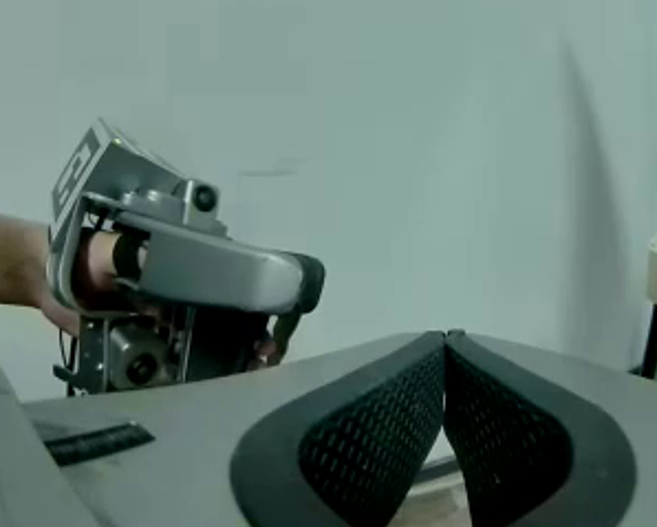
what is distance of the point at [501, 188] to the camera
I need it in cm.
69.6 cm
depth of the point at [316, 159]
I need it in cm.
67.0 cm
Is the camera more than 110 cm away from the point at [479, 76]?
no
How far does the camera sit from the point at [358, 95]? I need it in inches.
24.5 in
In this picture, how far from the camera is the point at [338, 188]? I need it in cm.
69.1 cm
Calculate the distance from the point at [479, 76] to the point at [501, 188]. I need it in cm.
27.5 cm
